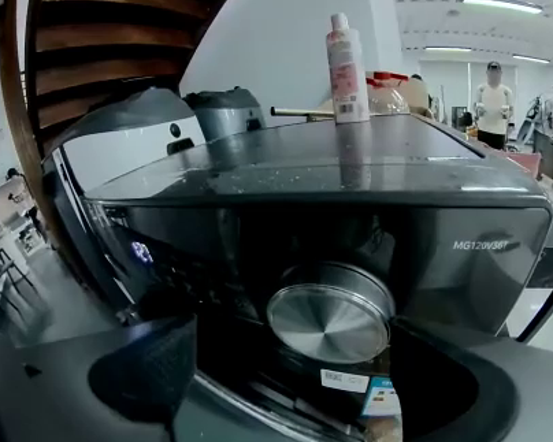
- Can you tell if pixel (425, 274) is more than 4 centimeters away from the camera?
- yes
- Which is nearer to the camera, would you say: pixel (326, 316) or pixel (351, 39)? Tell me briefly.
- The nearer one is pixel (326, 316).
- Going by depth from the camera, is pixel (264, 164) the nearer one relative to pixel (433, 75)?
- yes
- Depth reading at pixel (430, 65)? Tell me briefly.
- Somewhere near 382.4 centimeters.
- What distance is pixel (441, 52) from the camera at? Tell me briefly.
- It's about 338.5 centimeters away.
